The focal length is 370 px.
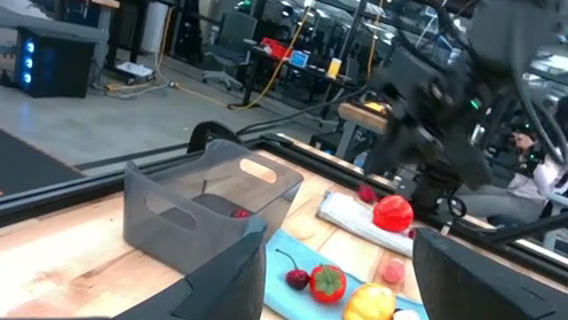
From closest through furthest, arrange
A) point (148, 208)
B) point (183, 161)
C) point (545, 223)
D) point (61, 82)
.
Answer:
1. point (148, 208)
2. point (183, 161)
3. point (545, 223)
4. point (61, 82)

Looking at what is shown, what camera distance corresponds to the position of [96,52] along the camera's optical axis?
3681 millimetres

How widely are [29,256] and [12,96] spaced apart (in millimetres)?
3335

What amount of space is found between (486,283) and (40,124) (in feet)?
10.41

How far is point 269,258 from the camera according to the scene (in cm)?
39.3

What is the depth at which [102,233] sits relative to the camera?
384 mm

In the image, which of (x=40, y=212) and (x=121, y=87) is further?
(x=121, y=87)

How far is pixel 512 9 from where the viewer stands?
0.991 feet

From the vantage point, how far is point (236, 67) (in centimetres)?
477.3

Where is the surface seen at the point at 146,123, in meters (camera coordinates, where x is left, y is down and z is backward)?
(1.212, -0.318, -3.357)

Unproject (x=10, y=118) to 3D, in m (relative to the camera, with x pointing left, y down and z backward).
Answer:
(1.864, -0.278, -2.636)

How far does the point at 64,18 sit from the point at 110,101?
2.806ft

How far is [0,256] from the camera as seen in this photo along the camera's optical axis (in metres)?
0.32

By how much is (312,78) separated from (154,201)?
4142 millimetres

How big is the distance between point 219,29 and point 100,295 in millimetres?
4779

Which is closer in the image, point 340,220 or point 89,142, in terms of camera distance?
point 340,220

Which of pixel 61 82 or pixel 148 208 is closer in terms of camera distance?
pixel 148 208

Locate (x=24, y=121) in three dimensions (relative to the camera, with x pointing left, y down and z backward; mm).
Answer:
(1794, -266, -2666)

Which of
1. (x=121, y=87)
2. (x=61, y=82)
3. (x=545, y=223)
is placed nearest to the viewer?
(x=545, y=223)

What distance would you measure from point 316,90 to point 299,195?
3.85 metres

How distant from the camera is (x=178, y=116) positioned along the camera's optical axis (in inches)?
149.78

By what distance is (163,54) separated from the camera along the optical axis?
4926mm

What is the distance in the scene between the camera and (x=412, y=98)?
360mm
